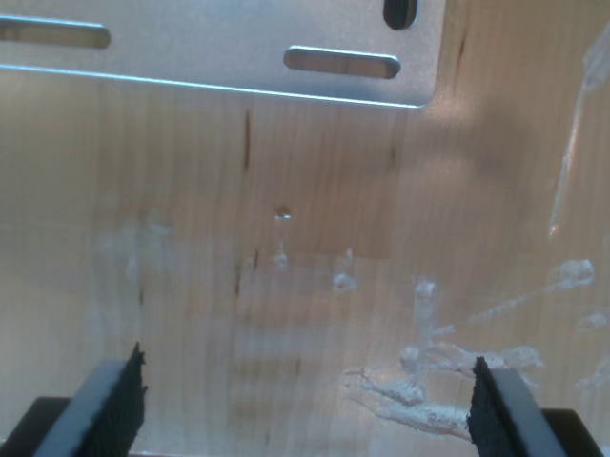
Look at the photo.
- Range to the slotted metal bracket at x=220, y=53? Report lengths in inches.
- 5.9 in
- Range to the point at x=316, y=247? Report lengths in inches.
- 6.5 in
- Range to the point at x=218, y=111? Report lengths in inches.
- 6.2 in
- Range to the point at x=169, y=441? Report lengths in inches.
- 6.9 in
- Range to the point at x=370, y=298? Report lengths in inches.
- 6.7 in
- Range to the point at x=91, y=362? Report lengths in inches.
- 6.7 in
